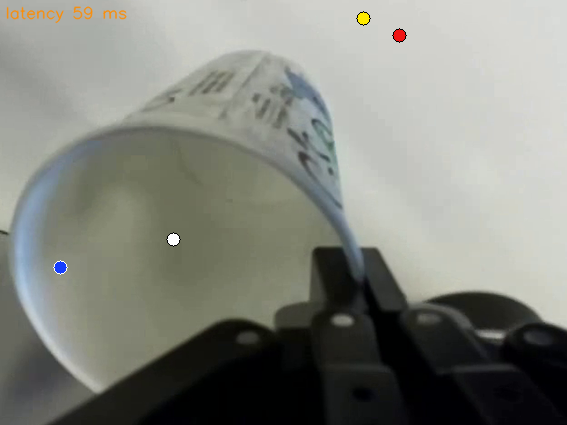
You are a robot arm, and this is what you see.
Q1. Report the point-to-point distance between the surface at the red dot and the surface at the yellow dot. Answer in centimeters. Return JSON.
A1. {"result_cm": 2.2}

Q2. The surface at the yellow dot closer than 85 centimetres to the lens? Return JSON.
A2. {"result": true}

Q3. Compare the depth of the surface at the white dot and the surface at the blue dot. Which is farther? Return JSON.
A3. {"result": "surface at the white dot"}

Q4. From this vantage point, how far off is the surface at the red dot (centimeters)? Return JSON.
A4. {"result_cm": 36.2}

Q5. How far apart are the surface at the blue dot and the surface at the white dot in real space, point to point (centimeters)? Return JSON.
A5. {"result_cm": 4.1}

